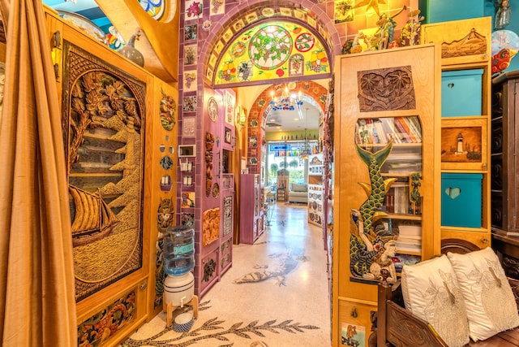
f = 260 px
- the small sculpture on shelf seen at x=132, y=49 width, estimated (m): 0.19
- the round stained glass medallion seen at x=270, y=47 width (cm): 44
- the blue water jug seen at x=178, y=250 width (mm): 245
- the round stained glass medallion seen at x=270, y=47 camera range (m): 2.43
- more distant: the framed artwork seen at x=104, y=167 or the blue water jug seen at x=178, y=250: blue water jug
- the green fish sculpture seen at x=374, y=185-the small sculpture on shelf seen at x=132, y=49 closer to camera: green fish sculpture
